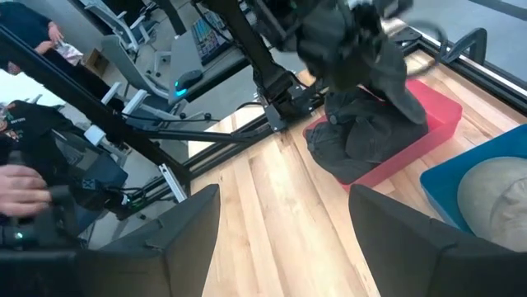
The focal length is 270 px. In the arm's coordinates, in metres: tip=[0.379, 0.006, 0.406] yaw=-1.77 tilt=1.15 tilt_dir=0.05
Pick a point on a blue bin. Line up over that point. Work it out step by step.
Blue bin: pixel (441, 177)
Spot straight below the gripper: below the image
Gap right in the image: about 0.126 m
Gap up in the image: about 0.200 m
Image right, in the arm's axes = (cos(yaw), sin(yaw)) = (cos(-1.77), sin(-1.77)) = (-0.198, -0.980)
Image up, in the arm's axes = (-sin(yaw), cos(yaw)) = (0.980, -0.198)
Move = gap right * image right + gap up * image up = 0.126 * (-0.198, -0.980) + 0.200 * (0.980, -0.198) = (0.171, -0.163) m
Goal = tip + move = (0.379, 0.006) + (0.171, -0.163) = (0.550, -0.157) m
Length of the move = sqrt(0.171^2 + (-0.163)^2) = 0.236 m
Lined up to begin with (within 0.02 m)? 0.236 >= 0.02, so no
